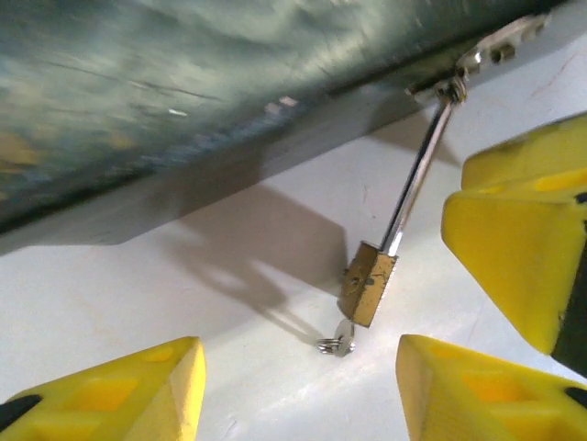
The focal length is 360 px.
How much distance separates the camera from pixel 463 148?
16.1 cm

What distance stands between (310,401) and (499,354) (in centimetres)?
8.6

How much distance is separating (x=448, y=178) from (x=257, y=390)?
0.394ft

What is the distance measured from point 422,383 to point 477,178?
89mm

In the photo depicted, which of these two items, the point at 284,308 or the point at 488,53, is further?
the point at 284,308

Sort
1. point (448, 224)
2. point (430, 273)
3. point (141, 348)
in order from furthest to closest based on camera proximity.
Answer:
point (430, 273) > point (141, 348) > point (448, 224)

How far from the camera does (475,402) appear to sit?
0.198 ft

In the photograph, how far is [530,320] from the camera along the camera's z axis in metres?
0.077

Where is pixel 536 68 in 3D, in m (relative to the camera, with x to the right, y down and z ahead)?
(0.116, -0.072, 0.170)

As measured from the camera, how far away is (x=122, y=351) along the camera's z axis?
133 mm

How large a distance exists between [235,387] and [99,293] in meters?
0.062

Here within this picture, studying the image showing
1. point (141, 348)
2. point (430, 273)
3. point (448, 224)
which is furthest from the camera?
point (430, 273)

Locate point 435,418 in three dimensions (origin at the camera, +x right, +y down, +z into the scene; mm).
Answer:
(28, 39, 70)

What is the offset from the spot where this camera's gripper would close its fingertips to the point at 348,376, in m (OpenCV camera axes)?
(0.021, 0.029, 0.053)

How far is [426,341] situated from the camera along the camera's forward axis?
8.5cm

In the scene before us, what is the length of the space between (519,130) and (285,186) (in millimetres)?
113

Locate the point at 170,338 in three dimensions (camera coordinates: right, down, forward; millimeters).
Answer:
(-47, 45, 136)

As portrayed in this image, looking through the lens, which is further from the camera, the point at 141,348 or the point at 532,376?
the point at 141,348

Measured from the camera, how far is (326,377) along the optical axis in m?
0.145

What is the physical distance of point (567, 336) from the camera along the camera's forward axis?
0.240ft

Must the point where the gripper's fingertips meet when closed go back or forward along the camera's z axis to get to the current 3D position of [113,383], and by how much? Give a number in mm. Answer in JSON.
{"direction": "back", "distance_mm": 21}

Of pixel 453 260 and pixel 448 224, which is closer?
pixel 448 224

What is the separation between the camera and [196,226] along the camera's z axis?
0.141 metres

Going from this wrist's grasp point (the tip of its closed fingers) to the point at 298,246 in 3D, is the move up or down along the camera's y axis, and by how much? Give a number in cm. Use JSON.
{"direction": "up", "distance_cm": 2.4}

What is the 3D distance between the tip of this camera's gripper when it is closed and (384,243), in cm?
4.5

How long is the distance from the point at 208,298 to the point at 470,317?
4.40 inches

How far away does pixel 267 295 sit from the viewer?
143mm
